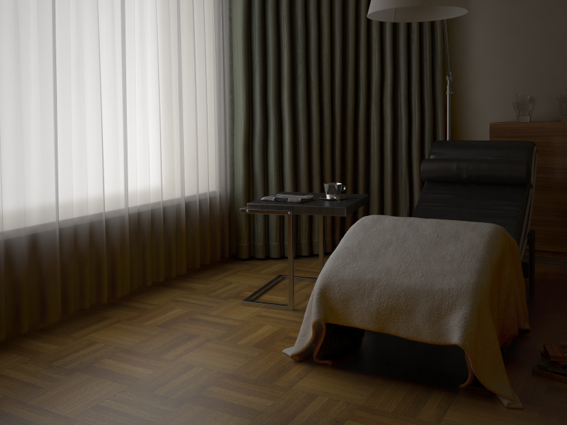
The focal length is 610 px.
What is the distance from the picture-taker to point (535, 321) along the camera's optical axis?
2860mm

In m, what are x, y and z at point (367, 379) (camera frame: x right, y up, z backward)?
(0.30, -0.60, -2.27)

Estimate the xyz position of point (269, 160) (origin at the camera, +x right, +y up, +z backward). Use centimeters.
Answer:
(-10, 34, -400)

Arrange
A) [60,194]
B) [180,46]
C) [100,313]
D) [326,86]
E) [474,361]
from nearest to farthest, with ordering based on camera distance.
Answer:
1. [474,361]
2. [60,194]
3. [100,313]
4. [180,46]
5. [326,86]

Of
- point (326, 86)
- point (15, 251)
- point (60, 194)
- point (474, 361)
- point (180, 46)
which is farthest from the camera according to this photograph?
point (326, 86)

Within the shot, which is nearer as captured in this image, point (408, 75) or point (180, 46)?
point (180, 46)

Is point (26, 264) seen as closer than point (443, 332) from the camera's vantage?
No

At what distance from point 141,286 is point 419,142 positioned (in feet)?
7.05

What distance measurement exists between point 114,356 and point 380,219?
1227 mm

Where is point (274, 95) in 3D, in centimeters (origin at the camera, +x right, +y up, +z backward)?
(-6, 77, -392)

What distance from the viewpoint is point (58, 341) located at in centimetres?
267

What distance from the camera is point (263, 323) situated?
2874mm

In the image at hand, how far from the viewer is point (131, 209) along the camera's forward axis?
10.6 ft

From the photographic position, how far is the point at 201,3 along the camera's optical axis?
3576mm

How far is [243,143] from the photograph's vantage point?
3.93 metres

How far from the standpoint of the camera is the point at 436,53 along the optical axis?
13.9 feet

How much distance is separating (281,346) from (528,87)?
9.05 feet

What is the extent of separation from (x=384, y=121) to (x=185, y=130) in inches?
57.8

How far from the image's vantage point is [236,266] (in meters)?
3.92

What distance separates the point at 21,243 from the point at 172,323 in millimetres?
768

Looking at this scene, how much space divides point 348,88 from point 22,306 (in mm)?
2504

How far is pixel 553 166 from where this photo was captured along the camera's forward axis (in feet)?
12.5

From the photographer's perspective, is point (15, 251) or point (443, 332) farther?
point (15, 251)
